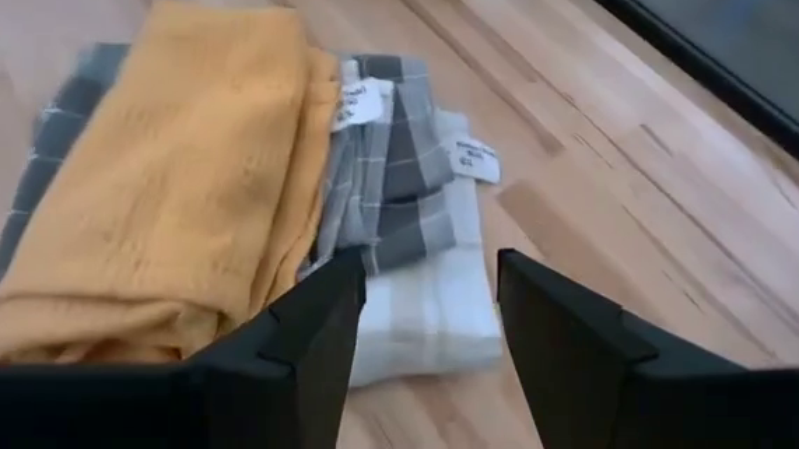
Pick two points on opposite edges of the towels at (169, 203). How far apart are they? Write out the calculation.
Actual size ≈ 14.2 cm
Endpoints: (67, 155), (300, 264)
Size in the image = √((300 - 67)² + (264 - 155)²) = 257 px
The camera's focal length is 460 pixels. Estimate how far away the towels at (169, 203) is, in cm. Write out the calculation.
Depth = focal length × actual size / size in the image = 460 × 14.2 / 257 = 25.4 cm
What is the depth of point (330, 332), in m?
0.07
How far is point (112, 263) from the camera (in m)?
0.21
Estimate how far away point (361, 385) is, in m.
0.25
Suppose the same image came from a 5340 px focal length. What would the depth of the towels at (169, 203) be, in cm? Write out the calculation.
Depth = focal length × actual size / size in the image = 5340 × 14.2 / 257 = 295.1 cm
